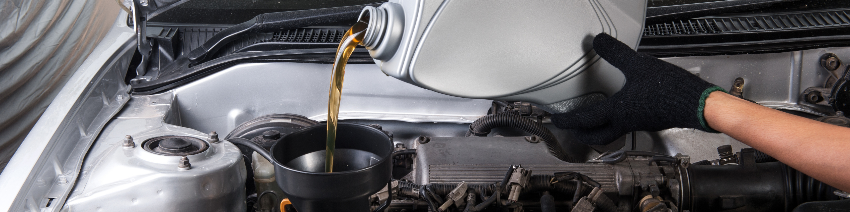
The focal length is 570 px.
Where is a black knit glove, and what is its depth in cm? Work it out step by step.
Pixel: (640, 97)
Edge pixels: (552, 118), (725, 91)
Span in pixels = √((725 − 552)² + (118 − 91)²) = 175 px
Physical span ≈ 18.5 cm
Distance = focal length × physical span / span in pixels = 570 × 18.5 / 175 = 60.3 cm
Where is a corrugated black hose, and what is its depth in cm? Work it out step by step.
Pixel: (520, 125)
Edge pixels: (476, 120), (581, 161)
Span in pixels = √((581 − 476)² + (161 − 120)²) = 113 px
Physical span ≈ 15.9 cm
Distance = focal length × physical span / span in pixels = 570 × 15.9 / 113 = 80.2 cm
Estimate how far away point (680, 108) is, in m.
0.573
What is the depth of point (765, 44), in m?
0.836
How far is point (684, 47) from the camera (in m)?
0.838
